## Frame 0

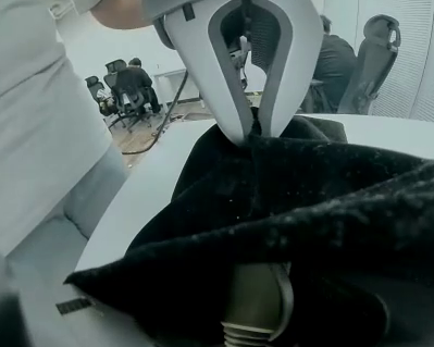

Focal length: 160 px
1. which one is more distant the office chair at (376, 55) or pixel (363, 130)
The office chair at (376, 55)
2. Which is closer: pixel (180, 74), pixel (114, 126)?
Pixel (180, 74)
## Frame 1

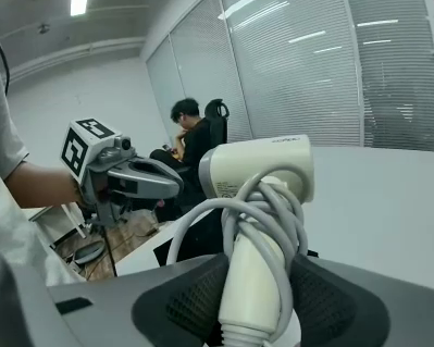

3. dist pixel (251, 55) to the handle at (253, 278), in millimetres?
About 1541 millimeters
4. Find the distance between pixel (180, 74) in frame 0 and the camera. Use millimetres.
About 2792 millimeters
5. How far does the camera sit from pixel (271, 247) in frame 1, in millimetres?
About 84 millimeters
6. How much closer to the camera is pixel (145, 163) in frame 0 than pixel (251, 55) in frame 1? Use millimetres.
913 millimeters
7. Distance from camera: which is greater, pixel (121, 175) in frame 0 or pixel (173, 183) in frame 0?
Pixel (121, 175) in frame 0
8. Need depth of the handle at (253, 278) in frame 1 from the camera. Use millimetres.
About 77 millimeters
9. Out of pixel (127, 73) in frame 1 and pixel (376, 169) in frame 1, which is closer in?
Pixel (376, 169) in frame 1
